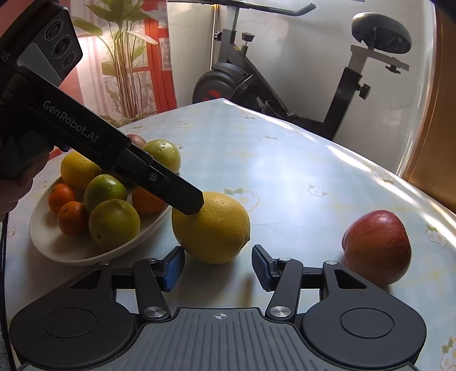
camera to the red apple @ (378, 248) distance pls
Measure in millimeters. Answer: around 117 mm
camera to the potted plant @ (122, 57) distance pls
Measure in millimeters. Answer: around 589 mm
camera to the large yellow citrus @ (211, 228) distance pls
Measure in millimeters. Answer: around 126 mm
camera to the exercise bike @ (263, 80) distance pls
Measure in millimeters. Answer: around 778 mm
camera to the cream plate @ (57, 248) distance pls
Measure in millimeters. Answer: around 175 mm
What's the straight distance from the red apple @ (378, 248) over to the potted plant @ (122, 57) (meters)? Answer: around 0.863 m
